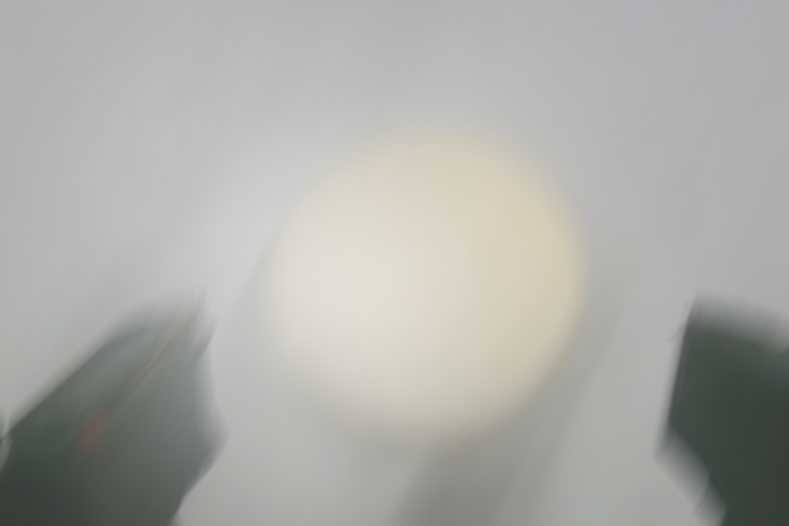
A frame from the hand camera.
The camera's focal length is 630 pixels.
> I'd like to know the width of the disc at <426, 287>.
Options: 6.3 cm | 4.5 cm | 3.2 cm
6.3 cm
